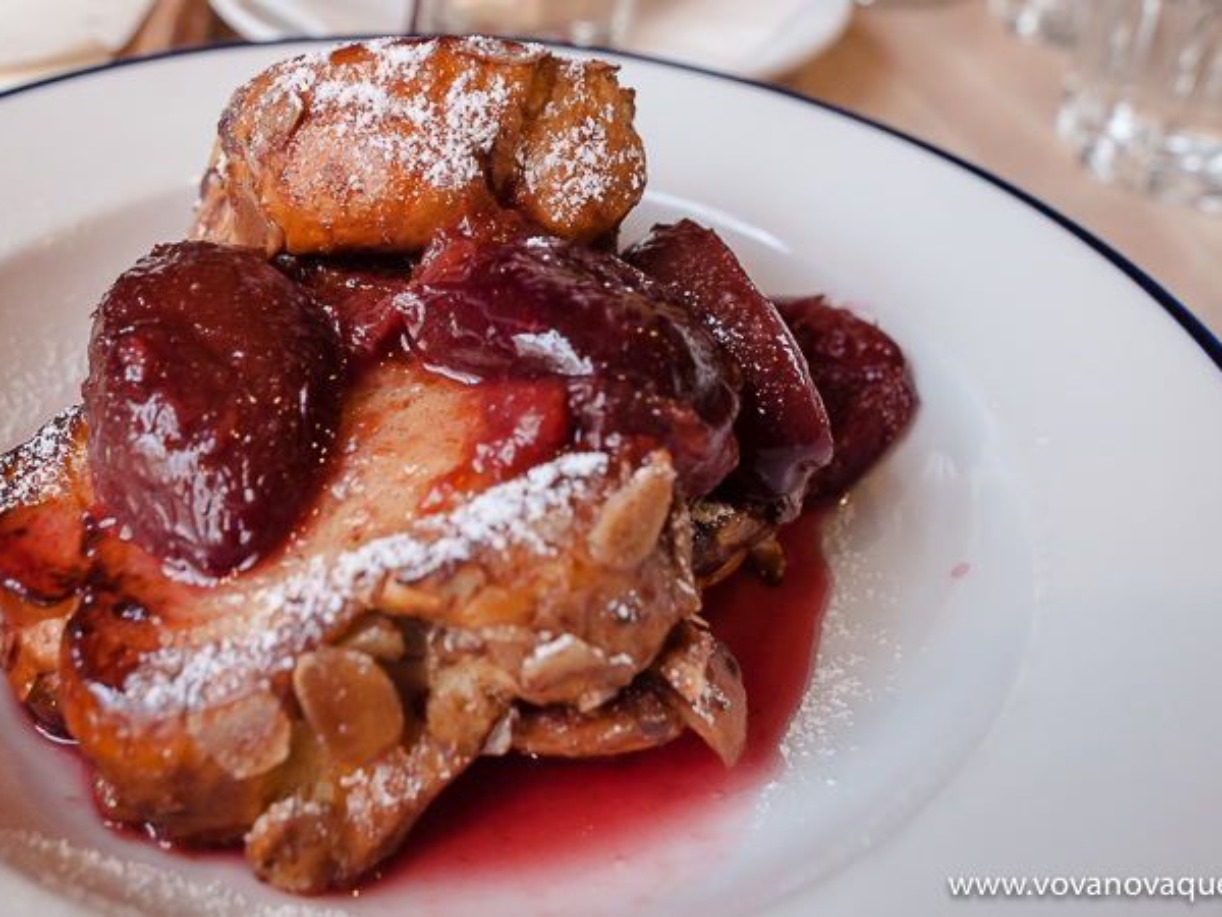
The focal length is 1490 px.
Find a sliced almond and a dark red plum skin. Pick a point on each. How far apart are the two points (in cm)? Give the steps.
Sliced almond: pixel (349, 704), depth ~ 18.5 cm
Dark red plum skin: pixel (581, 343), depth ~ 19.7 cm
Gap in the image plane ~ 5.5 cm
Depth gap = 19.7 - 18.5 = 1.2 cm
Straight-line distance = sqrt(gap in the image plane**2 + depth gap**2) = sqrt(5.5**2 + 1.2**2) = 5.6 cm
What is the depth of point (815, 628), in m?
0.24
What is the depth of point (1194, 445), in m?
0.22
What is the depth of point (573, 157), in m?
0.23
